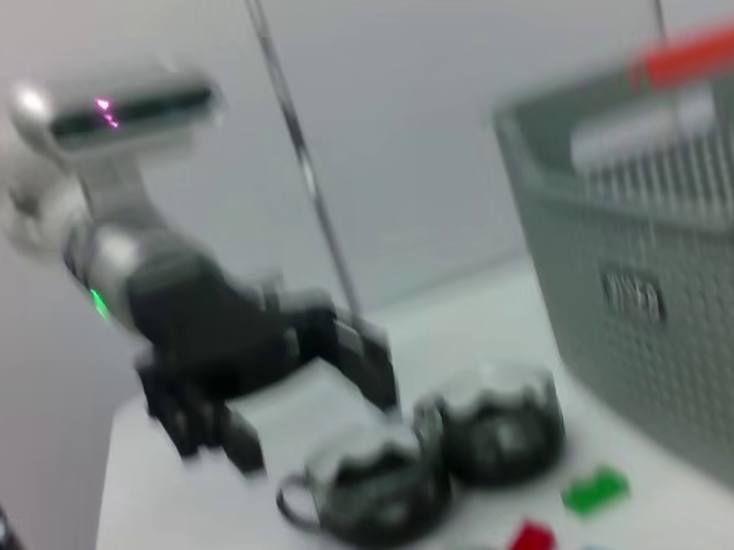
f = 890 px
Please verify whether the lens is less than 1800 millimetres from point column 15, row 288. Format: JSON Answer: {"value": true}
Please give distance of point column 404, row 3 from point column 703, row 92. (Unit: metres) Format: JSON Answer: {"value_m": 0.285}
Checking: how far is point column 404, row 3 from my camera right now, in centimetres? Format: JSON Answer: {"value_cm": 79.4}
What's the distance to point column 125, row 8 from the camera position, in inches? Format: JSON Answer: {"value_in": 29.8}
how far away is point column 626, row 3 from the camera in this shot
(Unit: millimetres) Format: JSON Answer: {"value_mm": 832}
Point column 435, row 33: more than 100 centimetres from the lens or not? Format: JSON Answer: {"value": false}
